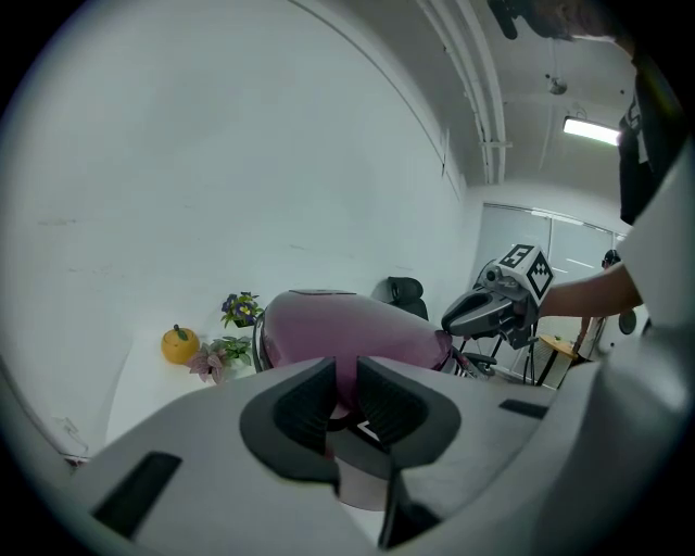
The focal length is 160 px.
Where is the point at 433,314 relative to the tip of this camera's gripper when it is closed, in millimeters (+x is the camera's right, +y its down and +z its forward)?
(1146, 434, 1863)

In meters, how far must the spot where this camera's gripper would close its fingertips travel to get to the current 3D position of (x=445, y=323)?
0.198

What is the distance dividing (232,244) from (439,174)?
1.711 meters

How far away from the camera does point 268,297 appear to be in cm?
51.7

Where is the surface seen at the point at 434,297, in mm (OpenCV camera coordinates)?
(1075, 239, 1830)

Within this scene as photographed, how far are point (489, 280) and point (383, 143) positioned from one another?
858 millimetres

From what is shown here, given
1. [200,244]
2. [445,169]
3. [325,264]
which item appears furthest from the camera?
[445,169]

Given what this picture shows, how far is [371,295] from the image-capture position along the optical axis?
923 millimetres

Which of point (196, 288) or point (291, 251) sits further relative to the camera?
point (291, 251)

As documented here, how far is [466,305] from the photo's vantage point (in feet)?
0.810

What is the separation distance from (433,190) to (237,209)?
1.477 m

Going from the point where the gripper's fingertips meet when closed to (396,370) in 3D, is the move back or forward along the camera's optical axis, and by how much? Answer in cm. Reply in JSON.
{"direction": "back", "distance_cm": 2.6}

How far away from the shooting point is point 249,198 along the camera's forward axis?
409 millimetres

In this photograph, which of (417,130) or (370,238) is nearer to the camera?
(370,238)

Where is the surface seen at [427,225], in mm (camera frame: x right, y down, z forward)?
(682, -435, 1256)

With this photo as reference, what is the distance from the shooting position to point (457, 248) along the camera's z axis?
7.361ft

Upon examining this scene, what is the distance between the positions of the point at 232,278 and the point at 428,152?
155.5 centimetres

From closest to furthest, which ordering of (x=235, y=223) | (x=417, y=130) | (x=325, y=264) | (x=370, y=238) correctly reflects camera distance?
(x=235, y=223) → (x=325, y=264) → (x=370, y=238) → (x=417, y=130)

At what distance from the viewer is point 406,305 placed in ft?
3.220

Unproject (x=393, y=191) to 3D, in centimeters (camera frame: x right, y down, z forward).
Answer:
(27.3, -48.8, 85.2)

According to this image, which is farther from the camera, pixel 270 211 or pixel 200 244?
pixel 270 211

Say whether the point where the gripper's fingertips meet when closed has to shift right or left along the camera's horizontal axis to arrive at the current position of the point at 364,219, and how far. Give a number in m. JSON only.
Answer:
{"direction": "right", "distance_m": 0.080}

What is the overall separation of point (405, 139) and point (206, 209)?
1.125 meters

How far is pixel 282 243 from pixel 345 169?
0.404 metres

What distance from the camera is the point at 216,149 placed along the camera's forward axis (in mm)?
305

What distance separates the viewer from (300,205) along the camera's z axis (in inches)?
20.61

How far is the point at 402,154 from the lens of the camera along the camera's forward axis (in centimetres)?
83.6
